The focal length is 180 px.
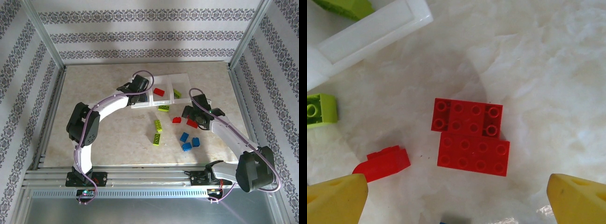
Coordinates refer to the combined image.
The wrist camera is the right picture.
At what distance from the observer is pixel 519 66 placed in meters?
0.186

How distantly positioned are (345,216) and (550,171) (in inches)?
6.65

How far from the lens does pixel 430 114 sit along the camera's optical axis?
0.638 ft

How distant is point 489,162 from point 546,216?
3.11 inches

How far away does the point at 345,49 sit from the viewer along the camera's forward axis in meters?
0.170

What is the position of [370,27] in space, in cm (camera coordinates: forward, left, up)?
(16.6, 7.8, 7.9)

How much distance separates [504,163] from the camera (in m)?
0.162

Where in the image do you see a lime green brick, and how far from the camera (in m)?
(320,110), 0.192 m

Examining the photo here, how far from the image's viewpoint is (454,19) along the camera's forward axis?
0.198m

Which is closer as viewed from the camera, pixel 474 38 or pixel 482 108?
pixel 482 108

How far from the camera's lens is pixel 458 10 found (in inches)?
7.81

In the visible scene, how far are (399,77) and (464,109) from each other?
0.280ft

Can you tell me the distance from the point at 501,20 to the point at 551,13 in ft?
0.163

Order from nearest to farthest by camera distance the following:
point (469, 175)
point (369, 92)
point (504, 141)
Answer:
1. point (504, 141)
2. point (469, 175)
3. point (369, 92)

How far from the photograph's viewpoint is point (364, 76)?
0.208 metres

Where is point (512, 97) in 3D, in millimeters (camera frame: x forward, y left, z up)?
(185, -56, 17)

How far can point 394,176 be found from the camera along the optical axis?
0.195 metres

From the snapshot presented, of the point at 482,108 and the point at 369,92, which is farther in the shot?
the point at 369,92
